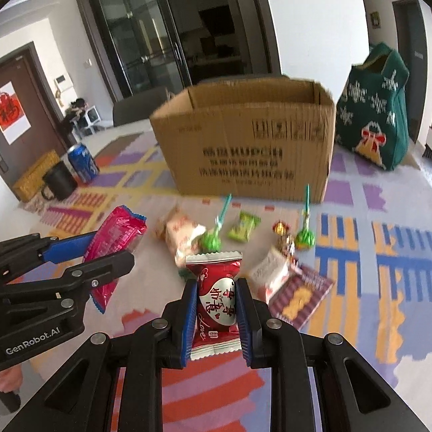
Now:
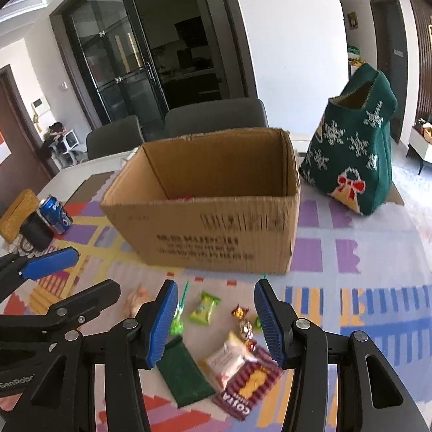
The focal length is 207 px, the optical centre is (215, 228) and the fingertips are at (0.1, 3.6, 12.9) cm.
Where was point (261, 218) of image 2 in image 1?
[305, 125]
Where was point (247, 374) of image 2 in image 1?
[291, 291]
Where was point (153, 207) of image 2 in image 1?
[209, 113]
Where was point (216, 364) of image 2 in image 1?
[259, 275]
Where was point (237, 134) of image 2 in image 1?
[276, 81]
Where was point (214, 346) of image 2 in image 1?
[254, 261]
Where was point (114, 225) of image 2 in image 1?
[160, 143]
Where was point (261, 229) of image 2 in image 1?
[304, 138]
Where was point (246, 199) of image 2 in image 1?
[294, 105]
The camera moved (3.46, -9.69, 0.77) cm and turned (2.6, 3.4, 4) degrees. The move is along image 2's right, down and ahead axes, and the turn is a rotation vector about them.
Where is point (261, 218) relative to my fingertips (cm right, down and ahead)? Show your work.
Same point in image 1: (305, 125)
Lens distortion: too large to triangulate
Estimated depth ≈ 18.5 cm
Right of the camera = (x - centre x) * depth / focal length = (261 - 215) * 18.5 / 207 = 4.1 cm
Down from the camera = (y - centre y) * depth / focal length = (218 - 228) * 18.5 / 207 = -0.9 cm
From the fingertips = (right, down, depth) - fingertips = (4.1, -0.9, 18.5) - (0.1, 3.6, 12.9) = (4.0, -4.5, 5.6) cm
Is that point where the fingertips would close? no
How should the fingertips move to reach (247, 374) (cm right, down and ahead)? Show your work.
Same point in image 1: (291, 291)
Lens distortion: too large to triangulate
Estimated depth ≈ 18.9 cm
Right of the camera ≈ 3.6 cm
Down from the camera ≈ 16.5 cm
From the fingertips = (right, down, depth) - fingertips = (3.6, 16.5, 18.9) - (0.1, 3.6, 12.9) = (3.5, 12.9, 6.0) cm
Is that point where the fingertips would close? no
